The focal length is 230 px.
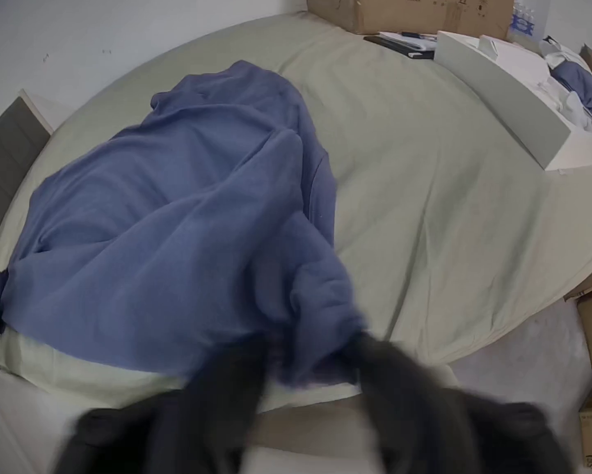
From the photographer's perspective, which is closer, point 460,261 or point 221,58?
point 460,261

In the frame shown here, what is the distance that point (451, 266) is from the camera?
13.2cm

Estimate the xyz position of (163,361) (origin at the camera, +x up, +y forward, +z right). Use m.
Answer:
(-0.071, 0.108, -0.077)

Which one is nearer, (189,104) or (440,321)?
(440,321)

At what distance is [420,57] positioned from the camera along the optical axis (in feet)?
0.952

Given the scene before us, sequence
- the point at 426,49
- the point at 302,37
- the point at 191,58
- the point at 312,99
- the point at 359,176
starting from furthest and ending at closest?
the point at 191,58
the point at 302,37
the point at 426,49
the point at 312,99
the point at 359,176

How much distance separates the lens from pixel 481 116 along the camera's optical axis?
0.657ft

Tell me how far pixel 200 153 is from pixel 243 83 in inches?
5.29

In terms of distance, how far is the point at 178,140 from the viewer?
22.1cm

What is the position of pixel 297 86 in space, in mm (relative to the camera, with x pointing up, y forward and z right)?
(197, 266, 0)

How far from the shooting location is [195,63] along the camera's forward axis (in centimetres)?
42.7

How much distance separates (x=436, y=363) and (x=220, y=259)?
14.0 centimetres

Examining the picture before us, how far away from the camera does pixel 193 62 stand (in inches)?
17.34

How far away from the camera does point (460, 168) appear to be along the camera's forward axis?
168 millimetres

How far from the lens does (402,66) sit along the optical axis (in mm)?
275

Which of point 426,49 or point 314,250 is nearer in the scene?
point 314,250

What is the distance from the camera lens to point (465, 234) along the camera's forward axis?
140 millimetres

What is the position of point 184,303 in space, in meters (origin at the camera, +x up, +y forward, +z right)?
(-0.035, 0.112, -0.059)

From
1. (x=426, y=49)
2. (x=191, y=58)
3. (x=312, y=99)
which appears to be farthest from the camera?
(x=191, y=58)

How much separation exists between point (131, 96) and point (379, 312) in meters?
0.686

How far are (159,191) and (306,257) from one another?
15.8 cm

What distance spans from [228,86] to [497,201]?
32.6 cm

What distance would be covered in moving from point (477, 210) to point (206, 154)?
23.9 cm
